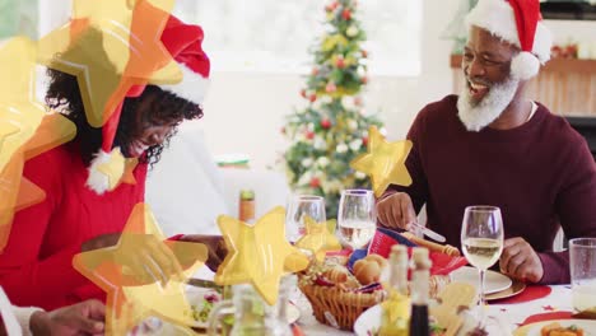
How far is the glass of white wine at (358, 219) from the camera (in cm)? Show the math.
Opposite edges: (356, 189), (356, 249)
Real span ≈ 12.7 cm
Apparent span = 249 - 189 = 60 px
Focal length ≈ 760 px
Distance = focal length · real span / apparent span = 760 · 12.7 / 60 = 160.9 cm
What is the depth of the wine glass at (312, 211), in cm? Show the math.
Opposite edges: (294, 194), (294, 243)
Real span ≈ 10.2 cm
Apparent span = 243 - 194 = 49 px
Distance = focal length · real span / apparent span = 760 · 10.2 / 49 = 158.2 cm
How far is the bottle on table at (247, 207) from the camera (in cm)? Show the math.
Opposite edges: (247, 189), (247, 222)
Real span ≈ 14.7 cm
Apparent span = 222 - 189 = 33 px
Distance = focal length · real span / apparent span = 760 · 14.7 / 33 = 338.5 cm
